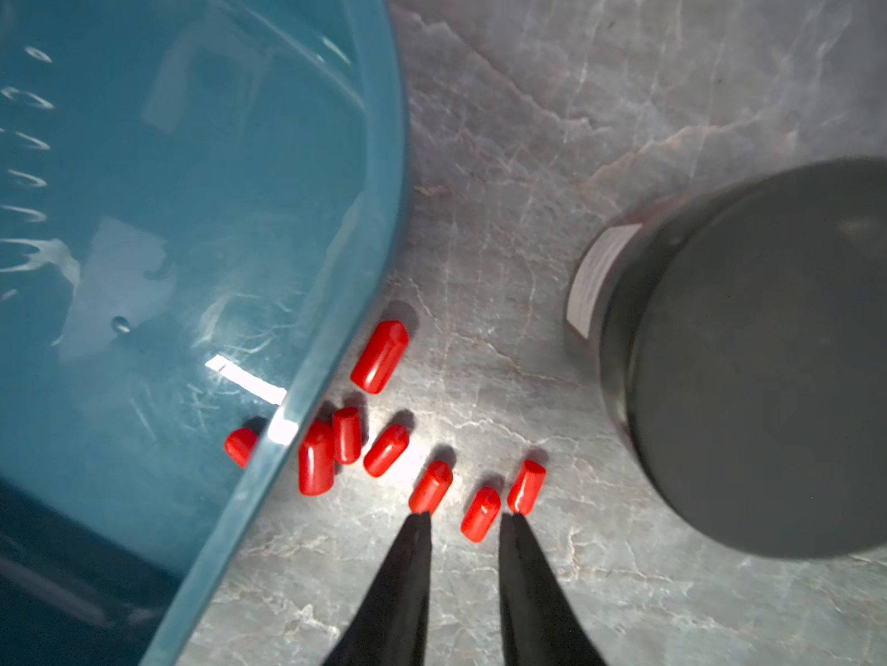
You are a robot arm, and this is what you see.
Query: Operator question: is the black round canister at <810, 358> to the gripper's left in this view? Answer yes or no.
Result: no
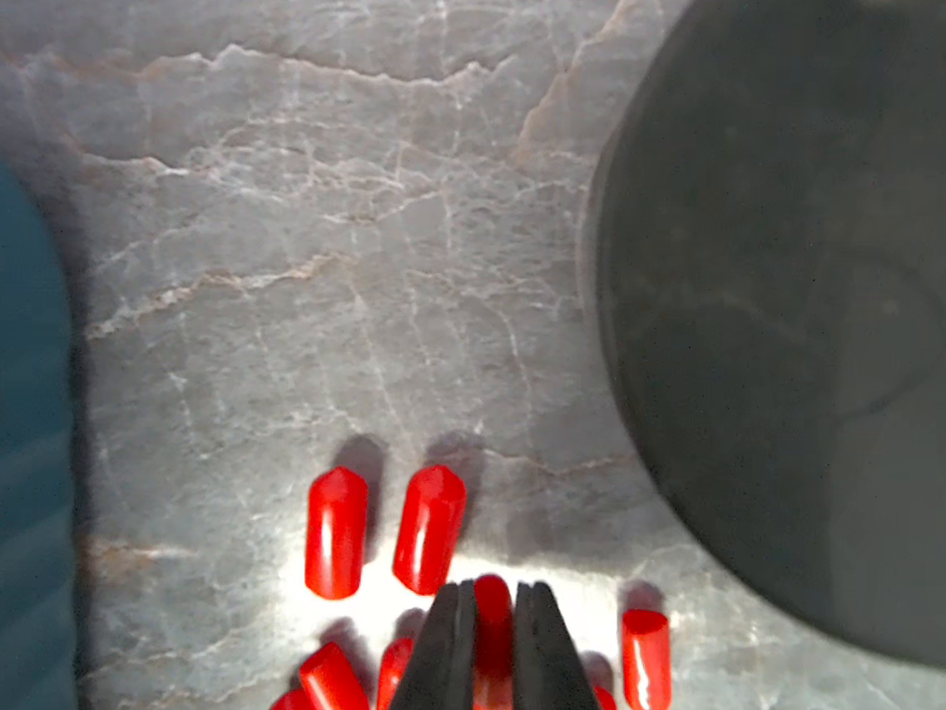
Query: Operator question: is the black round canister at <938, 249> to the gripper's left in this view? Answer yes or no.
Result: no
